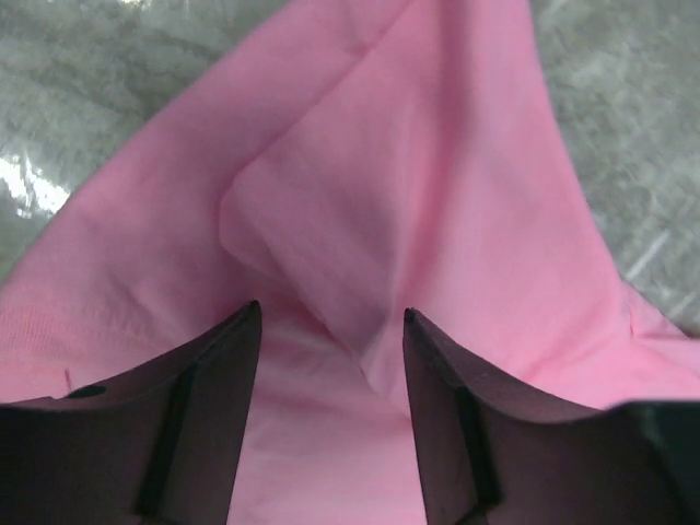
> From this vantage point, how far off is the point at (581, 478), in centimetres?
4.2 cm.
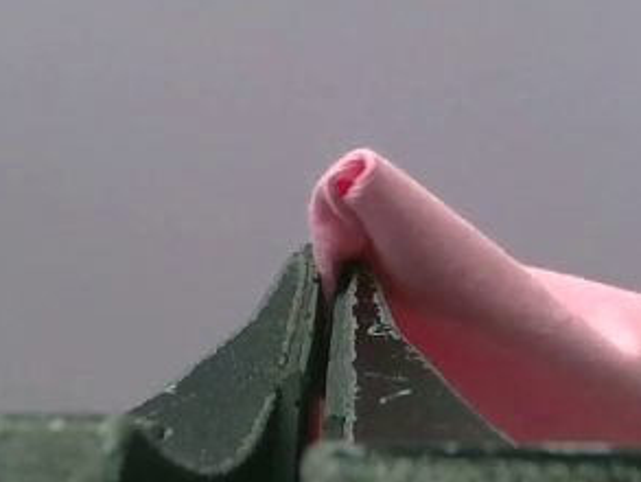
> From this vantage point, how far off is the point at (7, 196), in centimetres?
73.2 cm.
